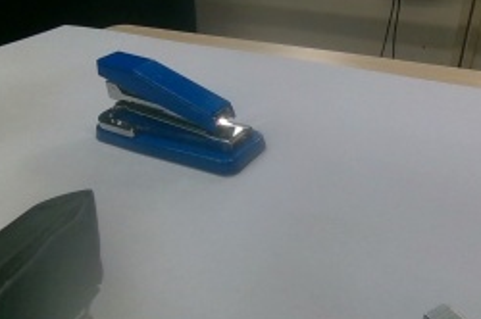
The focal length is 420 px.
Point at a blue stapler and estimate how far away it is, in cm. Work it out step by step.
Pixel: (168, 122)
Opposite edges: (166, 158), (188, 80)
Apparent span = √((188 - 166)² + (158 - 80)²) = 81 px
Physical span ≈ 5.7 cm
Distance = focal length · physical span / apparent span = 420 · 5.7 / 81 = 29.6 cm
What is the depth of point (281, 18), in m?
1.56
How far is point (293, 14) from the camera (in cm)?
153.5
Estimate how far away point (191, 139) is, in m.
0.29
